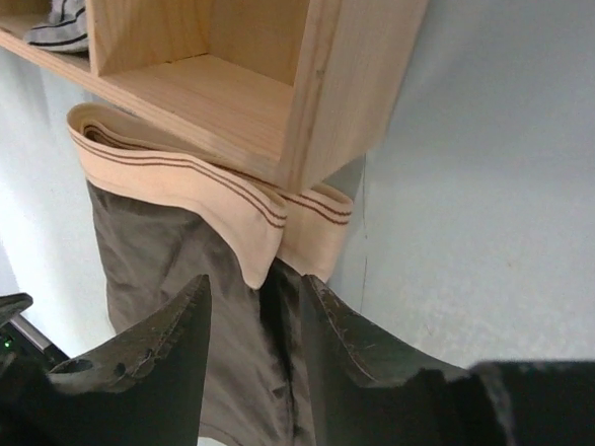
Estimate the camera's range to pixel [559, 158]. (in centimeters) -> ~12.5 centimeters
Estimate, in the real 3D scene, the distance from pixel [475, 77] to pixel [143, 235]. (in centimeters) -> ~17.6 centimeters
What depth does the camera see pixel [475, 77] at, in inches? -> ~5.0 inches
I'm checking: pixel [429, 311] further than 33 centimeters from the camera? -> no
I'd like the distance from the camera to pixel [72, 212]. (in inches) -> ~11.8 inches
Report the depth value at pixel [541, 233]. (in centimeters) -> ~13.5 centimeters
